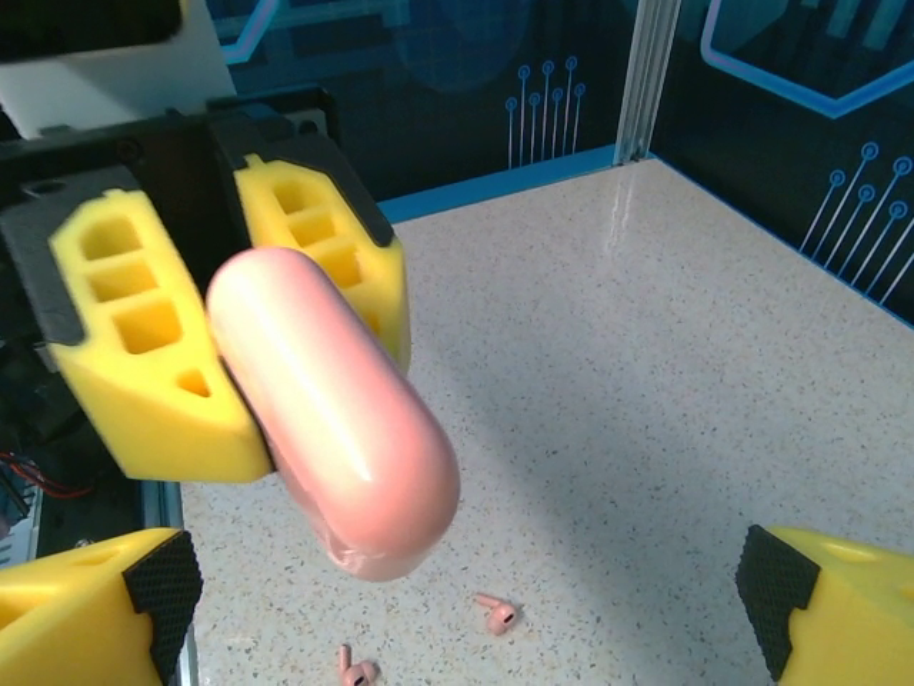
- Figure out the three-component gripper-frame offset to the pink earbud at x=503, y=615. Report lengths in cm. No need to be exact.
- Right: 3 cm, then down: 25 cm, then forward: 18 cm.
